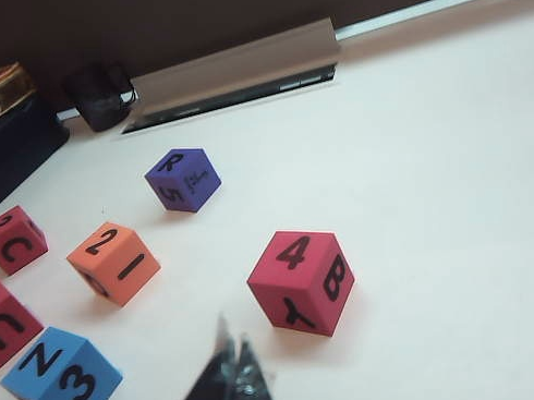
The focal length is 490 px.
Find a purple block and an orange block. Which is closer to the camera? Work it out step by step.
Purple block: at (182, 179), depth ≈ 52.0 cm
Orange block: at (114, 261), depth ≈ 44.4 cm
Depths: 44.4 < 52.0
Answer: orange block
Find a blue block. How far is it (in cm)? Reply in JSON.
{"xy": [63, 379], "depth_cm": 34.4}
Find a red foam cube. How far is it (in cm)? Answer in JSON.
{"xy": [10, 239], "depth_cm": 56.7}
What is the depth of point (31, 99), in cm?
85.8
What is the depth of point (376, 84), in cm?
61.7
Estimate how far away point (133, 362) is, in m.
0.39
